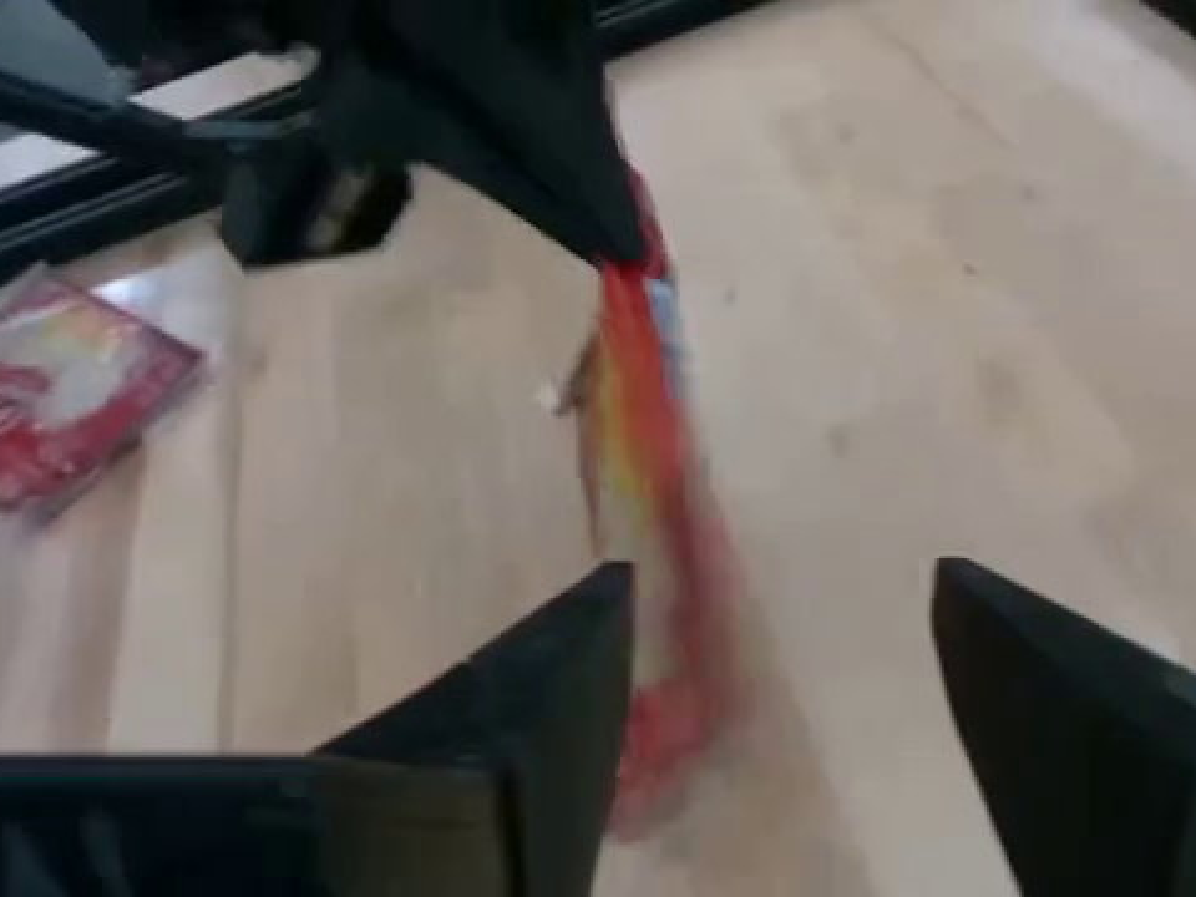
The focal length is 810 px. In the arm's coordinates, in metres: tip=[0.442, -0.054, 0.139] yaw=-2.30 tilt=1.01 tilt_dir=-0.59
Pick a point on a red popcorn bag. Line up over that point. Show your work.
Red popcorn bag: pixel (48, 387)
Spot straight below the gripper: (857, 825)
Offset right in the image ≈ -0.362 m
Offset up in the image ≈ 0.202 m
Image right, in the arm's axes = (cos(yaw), sin(yaw)) = (cos(-2.30), sin(-2.30)) = (-0.666, -0.746)
Image up, in the arm's axes = (-sin(yaw), cos(yaw)) = (0.746, -0.666)
Move = offset right × image right + offset up × image up = -0.362 × (-0.666, -0.746) + 0.202 × (0.746, -0.666) = (0.392, 0.136) m
New position = tip + move = (0.442, -0.054) + (0.392, 0.136) = (0.834, 0.082) m
Distance to move = √(0.392² + 0.136²) = 0.415 m
Lined up to begin with (within 0.02 m)? 0.415 ≥ 0.02, so no
